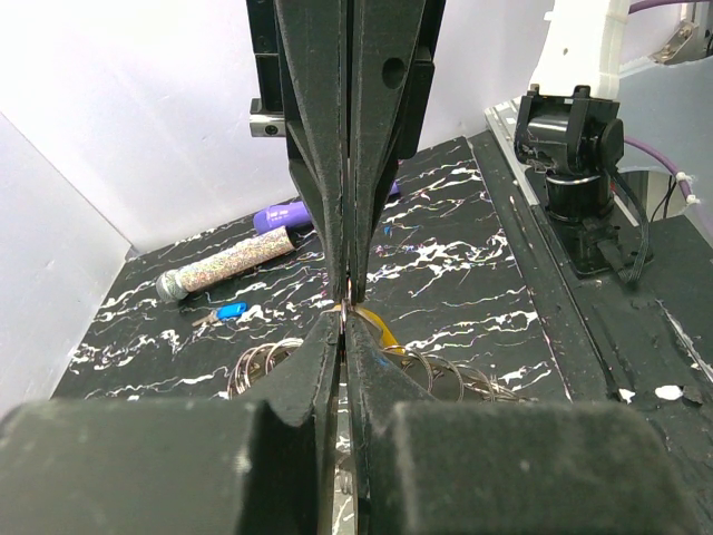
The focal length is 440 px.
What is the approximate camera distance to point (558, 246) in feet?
1.55

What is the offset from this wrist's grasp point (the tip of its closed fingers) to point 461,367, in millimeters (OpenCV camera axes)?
(109, 72, 261)

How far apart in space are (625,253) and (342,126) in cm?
39.2

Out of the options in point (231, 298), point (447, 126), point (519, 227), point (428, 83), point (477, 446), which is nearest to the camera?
point (477, 446)

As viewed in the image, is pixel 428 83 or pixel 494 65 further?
pixel 494 65

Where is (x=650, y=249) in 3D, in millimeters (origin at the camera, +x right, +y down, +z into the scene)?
(295, -21, 422)

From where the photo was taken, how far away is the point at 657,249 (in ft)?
1.38

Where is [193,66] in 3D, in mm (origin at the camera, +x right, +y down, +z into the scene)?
(-236, -311, 658)

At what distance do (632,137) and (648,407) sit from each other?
0.36 m

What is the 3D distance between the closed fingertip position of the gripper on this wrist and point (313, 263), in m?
0.48

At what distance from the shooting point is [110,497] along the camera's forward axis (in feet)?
0.10

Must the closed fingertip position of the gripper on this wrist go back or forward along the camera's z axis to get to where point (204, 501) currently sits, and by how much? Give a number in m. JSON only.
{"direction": "back", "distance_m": 0.117}

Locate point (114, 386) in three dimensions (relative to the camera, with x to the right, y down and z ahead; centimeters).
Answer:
(-33.5, 16.5, 61.9)

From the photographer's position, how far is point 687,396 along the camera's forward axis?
1.062 ft

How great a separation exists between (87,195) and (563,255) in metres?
0.83

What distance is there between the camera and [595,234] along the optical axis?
45.0cm

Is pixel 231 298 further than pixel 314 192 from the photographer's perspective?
Yes

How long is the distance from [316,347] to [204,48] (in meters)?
0.67

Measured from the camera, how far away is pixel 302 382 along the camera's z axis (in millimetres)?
87

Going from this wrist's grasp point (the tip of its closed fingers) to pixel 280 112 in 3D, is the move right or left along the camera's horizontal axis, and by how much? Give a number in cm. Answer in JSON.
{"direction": "left", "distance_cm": 2.9}

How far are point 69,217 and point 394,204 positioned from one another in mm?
602

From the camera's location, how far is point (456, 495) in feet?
0.10

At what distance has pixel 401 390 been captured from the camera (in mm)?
83

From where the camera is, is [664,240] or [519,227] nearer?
[664,240]

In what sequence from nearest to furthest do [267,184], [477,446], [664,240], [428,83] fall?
[477,446]
[428,83]
[664,240]
[267,184]

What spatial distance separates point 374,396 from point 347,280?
0.273 feet

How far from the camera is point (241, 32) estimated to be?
0.62 metres
